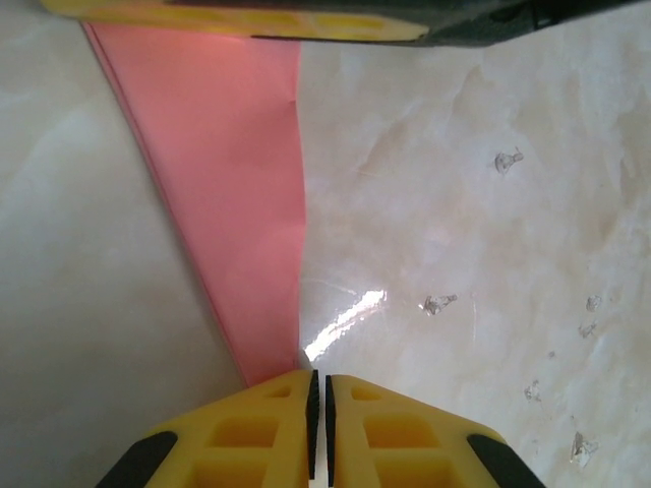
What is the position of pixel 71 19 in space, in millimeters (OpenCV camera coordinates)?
(-45, -42, 73)

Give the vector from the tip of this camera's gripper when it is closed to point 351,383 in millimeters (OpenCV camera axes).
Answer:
(6, -6, -10)

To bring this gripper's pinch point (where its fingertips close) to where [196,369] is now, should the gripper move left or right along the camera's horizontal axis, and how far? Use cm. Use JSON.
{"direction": "left", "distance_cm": 2.6}

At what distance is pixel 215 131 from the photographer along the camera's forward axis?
8.5 centimetres

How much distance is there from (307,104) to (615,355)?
162 mm

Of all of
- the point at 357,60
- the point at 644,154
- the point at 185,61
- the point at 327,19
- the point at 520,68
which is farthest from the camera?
the point at 644,154

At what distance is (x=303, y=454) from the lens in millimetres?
64

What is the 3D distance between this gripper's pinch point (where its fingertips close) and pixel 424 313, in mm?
38

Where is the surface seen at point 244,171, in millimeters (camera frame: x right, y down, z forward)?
(-16, -17, 88)

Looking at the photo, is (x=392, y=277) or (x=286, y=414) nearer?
(x=286, y=414)

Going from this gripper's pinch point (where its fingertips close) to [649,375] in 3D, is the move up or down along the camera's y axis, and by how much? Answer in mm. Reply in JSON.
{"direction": "down", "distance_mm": 23}

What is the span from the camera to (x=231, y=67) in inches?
3.40

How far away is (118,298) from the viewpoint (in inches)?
3.01

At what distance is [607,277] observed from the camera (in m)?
0.16

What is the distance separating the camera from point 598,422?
0.16m

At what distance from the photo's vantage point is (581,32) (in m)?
0.15

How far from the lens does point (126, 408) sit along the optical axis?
0.253 ft

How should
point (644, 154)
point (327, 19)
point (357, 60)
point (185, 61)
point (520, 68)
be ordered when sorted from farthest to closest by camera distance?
point (644, 154) → point (520, 68) → point (357, 60) → point (185, 61) → point (327, 19)

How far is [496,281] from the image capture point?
0.13 meters

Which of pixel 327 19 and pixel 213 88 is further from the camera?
pixel 213 88

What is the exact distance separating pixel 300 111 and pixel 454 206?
5.4 cm

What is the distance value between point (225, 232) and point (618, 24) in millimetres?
184

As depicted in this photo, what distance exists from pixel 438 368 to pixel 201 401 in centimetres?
6.8

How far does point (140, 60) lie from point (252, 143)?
1.06 inches

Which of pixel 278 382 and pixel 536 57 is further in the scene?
pixel 536 57

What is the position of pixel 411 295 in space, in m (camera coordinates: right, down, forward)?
(0.026, 0.013, 0.111)
